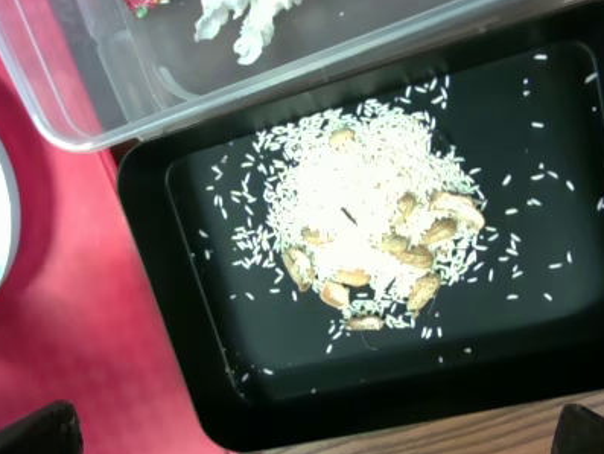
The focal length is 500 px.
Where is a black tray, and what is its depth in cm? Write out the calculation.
Pixel: (531, 348)
Endpoints: (373, 71), (477, 409)
Apparent span = √((477 − 373)² + (409 − 71)²) = 354 px
Actual span ≈ 19.3 cm
Depth = focal length × actual span ÷ apparent span = 500 × 19.3 ÷ 354 = 27.3 cm
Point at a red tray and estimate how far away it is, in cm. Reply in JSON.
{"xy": [66, 340], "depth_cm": 33.1}
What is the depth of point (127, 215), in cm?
26.6
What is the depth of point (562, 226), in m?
0.271
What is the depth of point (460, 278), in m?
0.284
